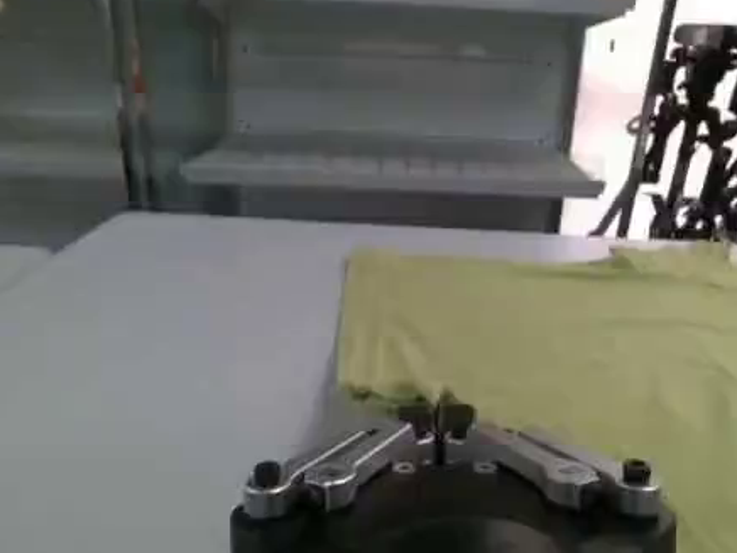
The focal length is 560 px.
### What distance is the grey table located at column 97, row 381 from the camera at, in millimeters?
It's about 379 millimetres away.

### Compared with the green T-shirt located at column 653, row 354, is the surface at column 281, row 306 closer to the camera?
no

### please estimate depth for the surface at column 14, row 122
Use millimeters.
About 1460 millimetres.

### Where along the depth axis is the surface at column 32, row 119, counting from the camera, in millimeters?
The camera is 1505 millimetres from the surface at column 32, row 119.

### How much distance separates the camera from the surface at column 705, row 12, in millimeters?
1522 millimetres, roughly.

